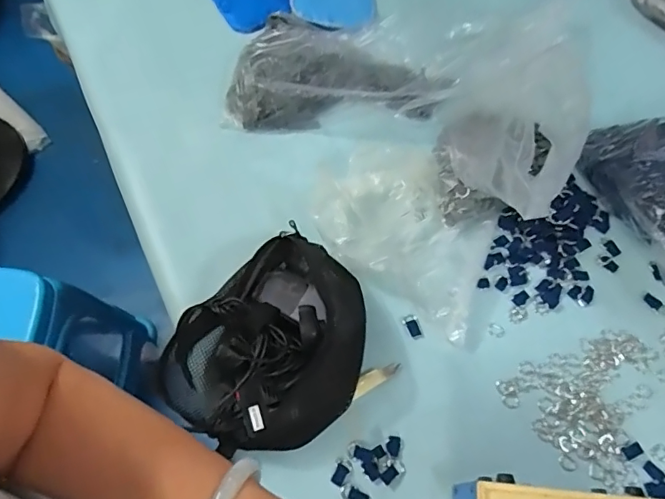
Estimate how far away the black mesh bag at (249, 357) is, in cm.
57.8
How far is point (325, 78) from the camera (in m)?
0.754
